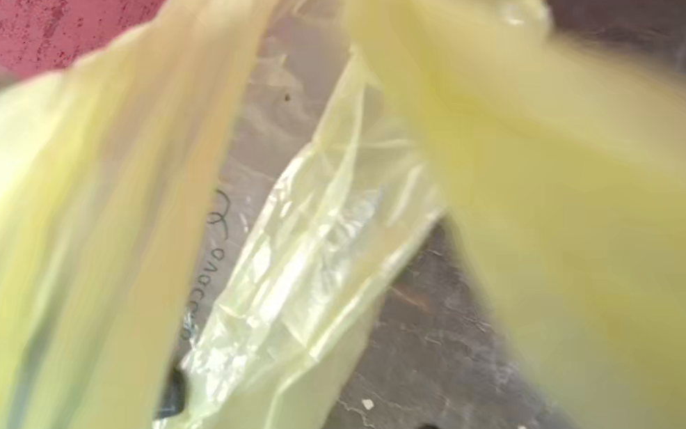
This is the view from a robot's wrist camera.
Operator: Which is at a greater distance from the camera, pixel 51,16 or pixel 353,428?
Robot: pixel 51,16
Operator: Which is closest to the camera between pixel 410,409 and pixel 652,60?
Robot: pixel 652,60
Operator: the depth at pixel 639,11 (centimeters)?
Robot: roughly 28.4 centimetres
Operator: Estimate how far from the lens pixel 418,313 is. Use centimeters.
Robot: roughly 33.1 centimetres
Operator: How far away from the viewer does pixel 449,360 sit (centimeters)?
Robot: roughly 30.9 centimetres
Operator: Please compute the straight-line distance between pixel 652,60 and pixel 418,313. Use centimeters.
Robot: roughly 18.0 centimetres
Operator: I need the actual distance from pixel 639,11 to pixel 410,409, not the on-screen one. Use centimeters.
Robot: roughly 24.7 centimetres
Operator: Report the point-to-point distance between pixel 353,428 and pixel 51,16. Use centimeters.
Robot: roughly 52.1 centimetres
